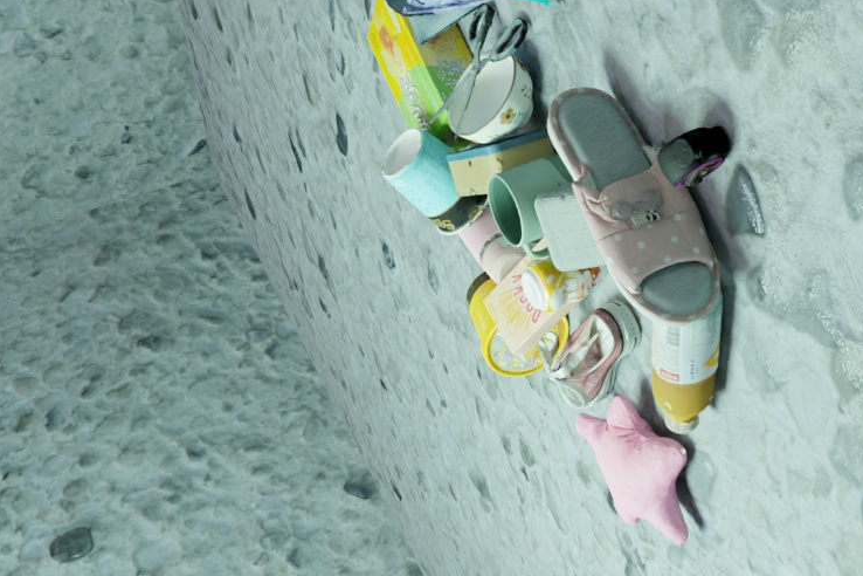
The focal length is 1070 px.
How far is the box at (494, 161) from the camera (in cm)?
130.4
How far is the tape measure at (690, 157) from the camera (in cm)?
95.5
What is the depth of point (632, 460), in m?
1.24
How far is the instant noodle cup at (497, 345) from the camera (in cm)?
143.5
